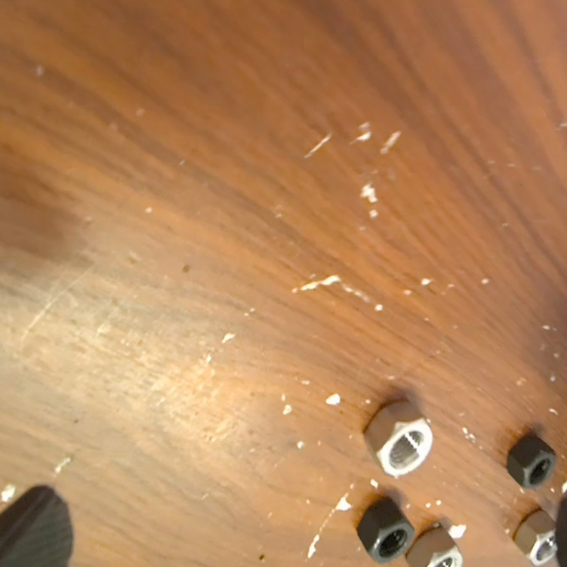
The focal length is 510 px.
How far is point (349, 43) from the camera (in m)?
0.146
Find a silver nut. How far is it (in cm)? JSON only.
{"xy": [538, 528], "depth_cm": 28.1}
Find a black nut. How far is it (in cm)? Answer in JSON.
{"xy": [387, 531], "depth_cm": 21.3}
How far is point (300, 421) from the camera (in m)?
0.185
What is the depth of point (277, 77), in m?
0.140
